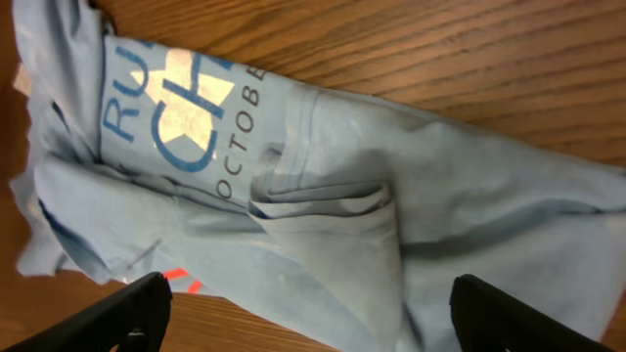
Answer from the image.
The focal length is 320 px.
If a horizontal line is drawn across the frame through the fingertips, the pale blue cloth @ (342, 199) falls above it.
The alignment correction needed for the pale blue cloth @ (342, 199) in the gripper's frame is 1.9cm to the right and 2.3cm down.
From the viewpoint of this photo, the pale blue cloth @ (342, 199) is 19.2cm away.
